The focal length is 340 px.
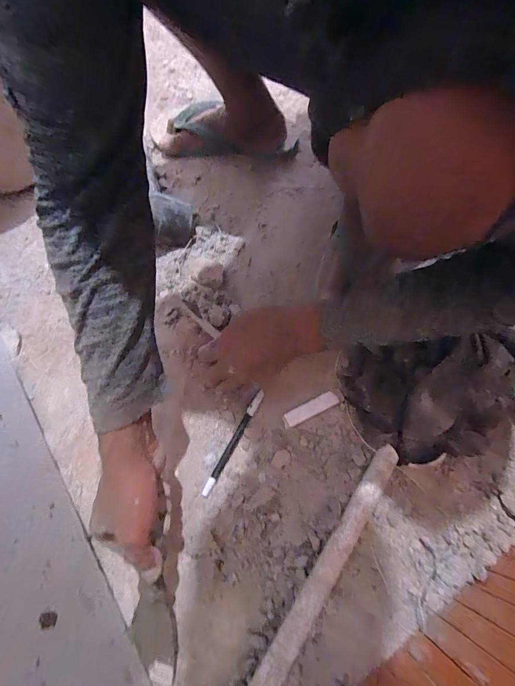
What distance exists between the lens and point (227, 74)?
525mm

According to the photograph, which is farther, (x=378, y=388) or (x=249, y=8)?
(x=249, y=8)

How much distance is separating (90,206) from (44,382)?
0.331 meters

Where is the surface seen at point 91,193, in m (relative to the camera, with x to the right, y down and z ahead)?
(-0.127, -0.114, 0.263)

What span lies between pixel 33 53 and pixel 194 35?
0.405 m

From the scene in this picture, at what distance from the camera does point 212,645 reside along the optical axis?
36.6 cm

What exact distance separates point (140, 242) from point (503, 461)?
0.482 meters

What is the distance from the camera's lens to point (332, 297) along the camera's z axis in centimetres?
49.3

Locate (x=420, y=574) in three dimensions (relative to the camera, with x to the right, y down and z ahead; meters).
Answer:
(0.183, 0.260, 0.377)

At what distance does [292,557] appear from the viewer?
388 mm

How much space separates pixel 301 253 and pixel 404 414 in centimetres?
30.6

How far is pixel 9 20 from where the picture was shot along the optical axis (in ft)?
0.619

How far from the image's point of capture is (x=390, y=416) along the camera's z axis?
40.1 cm

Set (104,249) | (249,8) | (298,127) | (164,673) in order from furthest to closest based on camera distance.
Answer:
(298,127), (249,8), (164,673), (104,249)

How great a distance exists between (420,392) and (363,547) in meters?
0.188

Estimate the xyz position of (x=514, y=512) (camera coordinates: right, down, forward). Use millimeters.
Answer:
(299, 197, 391)

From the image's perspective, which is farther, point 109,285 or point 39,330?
point 39,330

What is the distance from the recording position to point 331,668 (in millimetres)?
349

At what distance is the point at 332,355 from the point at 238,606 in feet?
1.043

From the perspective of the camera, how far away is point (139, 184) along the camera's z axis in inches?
11.64

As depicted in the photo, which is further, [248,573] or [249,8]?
[249,8]

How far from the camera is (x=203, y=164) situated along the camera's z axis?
631mm

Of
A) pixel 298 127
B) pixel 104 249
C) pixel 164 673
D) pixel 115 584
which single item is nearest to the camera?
pixel 104 249
